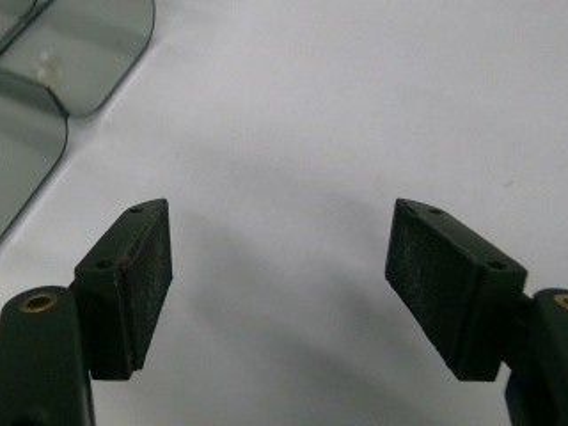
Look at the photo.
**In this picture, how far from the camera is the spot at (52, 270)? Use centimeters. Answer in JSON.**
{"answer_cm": 11.7}

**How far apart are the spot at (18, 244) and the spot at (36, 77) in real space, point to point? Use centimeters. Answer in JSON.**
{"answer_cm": 7.2}

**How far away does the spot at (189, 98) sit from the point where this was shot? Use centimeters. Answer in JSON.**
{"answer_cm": 14.7}

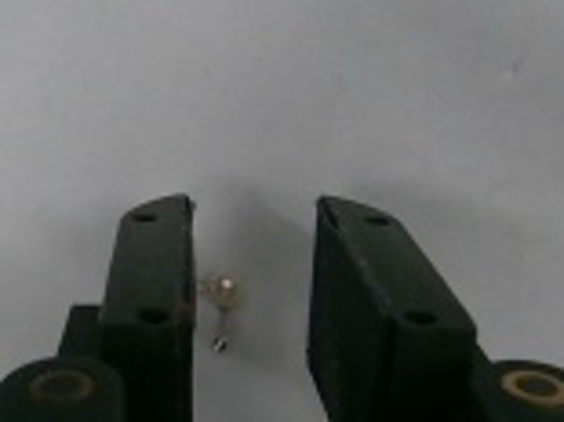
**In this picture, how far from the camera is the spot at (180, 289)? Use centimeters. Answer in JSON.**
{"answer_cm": 7.8}

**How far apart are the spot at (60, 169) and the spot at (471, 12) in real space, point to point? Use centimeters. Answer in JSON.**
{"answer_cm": 6.4}

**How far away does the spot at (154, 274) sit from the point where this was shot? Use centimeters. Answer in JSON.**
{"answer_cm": 7.9}

